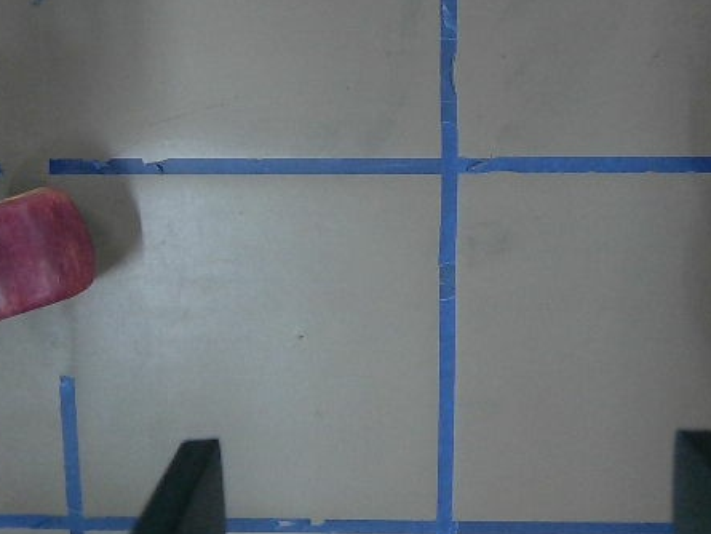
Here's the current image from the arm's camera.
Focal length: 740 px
fingertip-to-dark maroon apple seen at column 21, row 251 lateral offset: Left: 21.0 cm.
TCP to the dark maroon apple seen at column 21, row 251 along tool axis: 24.0 cm.
